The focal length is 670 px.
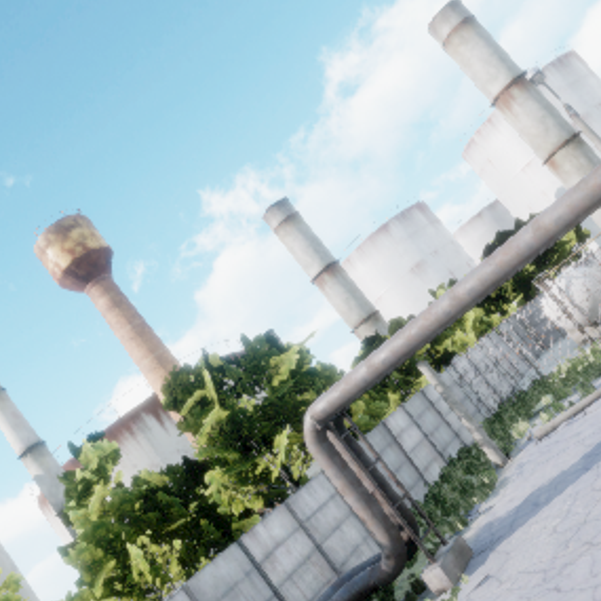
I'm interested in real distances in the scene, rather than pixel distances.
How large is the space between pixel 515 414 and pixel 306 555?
53.0 feet

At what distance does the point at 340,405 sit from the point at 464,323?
39.5m

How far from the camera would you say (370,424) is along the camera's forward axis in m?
34.9

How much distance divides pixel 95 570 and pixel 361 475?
8124mm

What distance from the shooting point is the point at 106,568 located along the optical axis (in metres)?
17.6

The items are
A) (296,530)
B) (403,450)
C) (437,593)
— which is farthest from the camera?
(403,450)

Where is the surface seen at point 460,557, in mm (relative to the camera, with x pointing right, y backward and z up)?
(3863, -15898, -6286)

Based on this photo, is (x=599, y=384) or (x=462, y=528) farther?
(x=599, y=384)

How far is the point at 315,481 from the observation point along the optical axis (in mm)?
23294

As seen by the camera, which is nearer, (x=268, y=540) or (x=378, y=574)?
(x=378, y=574)

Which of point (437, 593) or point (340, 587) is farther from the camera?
point (340, 587)

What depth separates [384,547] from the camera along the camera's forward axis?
51.4 feet

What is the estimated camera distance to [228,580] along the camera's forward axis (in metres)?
17.6

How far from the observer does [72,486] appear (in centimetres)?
2513

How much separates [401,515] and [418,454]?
44.4 feet

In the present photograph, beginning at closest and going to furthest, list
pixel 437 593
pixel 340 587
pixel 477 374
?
pixel 437 593 < pixel 340 587 < pixel 477 374

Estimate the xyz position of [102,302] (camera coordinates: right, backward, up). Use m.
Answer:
(-22.70, -76.17, -0.61)

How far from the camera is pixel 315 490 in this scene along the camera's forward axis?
23.0 m

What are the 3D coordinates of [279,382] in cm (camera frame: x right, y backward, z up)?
(-90, -2705, -345)

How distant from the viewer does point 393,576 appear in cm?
1573

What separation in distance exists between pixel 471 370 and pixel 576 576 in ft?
98.8

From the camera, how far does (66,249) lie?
75454mm

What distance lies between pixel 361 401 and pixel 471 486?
43.4ft
